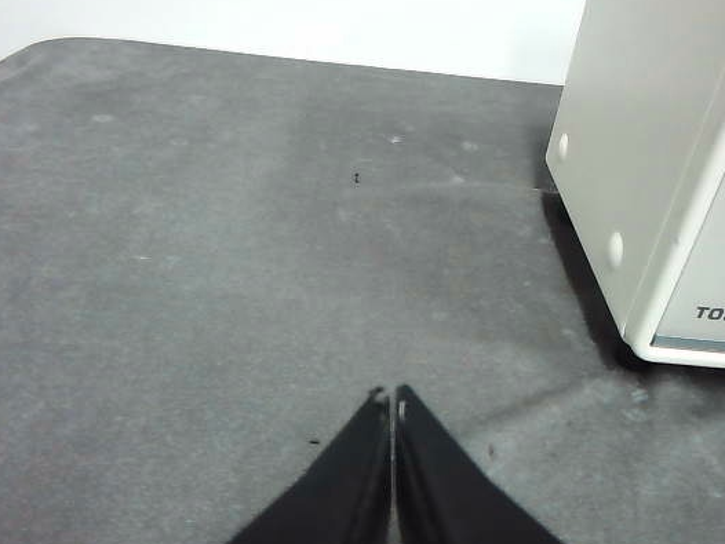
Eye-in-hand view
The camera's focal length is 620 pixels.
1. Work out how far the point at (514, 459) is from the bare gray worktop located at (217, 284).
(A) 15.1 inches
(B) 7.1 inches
B
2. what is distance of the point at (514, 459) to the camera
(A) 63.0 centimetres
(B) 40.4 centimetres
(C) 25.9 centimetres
C
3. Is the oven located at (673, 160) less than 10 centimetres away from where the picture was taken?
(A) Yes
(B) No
B
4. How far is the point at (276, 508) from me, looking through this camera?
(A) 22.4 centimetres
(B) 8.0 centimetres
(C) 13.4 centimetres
B
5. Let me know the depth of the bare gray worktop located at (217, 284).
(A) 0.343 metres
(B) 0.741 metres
A
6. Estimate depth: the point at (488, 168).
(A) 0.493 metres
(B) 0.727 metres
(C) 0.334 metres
A
